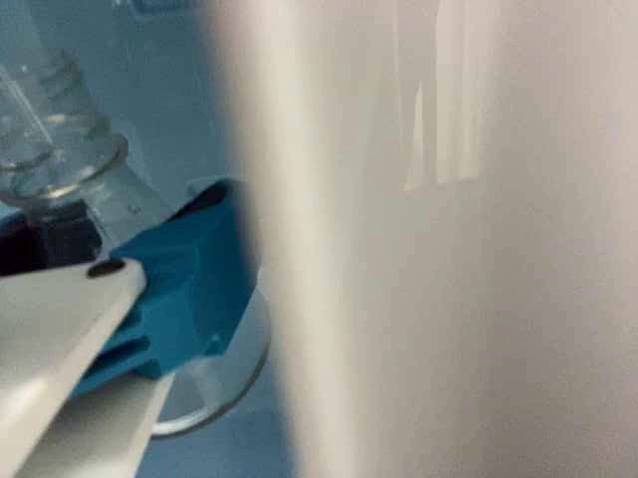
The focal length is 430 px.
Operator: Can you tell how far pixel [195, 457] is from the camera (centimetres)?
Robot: 24 cm, roughly.
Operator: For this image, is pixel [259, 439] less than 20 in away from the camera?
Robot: Yes.
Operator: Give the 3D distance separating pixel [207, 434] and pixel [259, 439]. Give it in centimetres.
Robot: My estimate is 3 cm.
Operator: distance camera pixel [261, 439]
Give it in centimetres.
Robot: I'd estimate 24 cm.
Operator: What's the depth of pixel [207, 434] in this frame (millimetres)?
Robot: Close to 246 mm.
